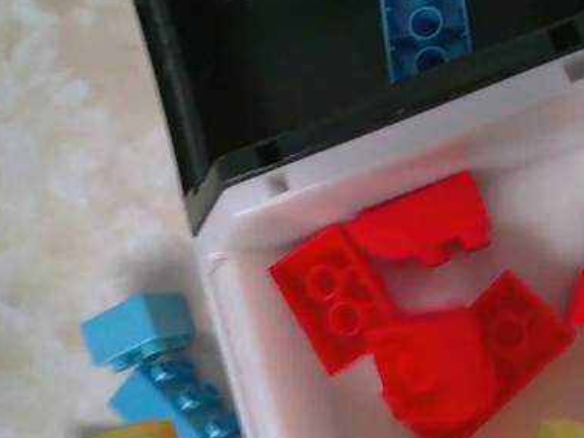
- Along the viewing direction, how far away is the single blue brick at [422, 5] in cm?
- Estimated at 23.1 cm.
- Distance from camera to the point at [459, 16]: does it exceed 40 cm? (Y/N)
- N.
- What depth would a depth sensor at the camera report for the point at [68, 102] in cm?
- That's 31.4 cm.
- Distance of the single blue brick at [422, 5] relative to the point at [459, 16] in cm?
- Close to 1.5 cm.
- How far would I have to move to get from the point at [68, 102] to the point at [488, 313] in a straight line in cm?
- ~22.7 cm
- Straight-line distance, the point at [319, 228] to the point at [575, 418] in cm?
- Looks like 11.7 cm.
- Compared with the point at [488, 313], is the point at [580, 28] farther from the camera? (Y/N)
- N.
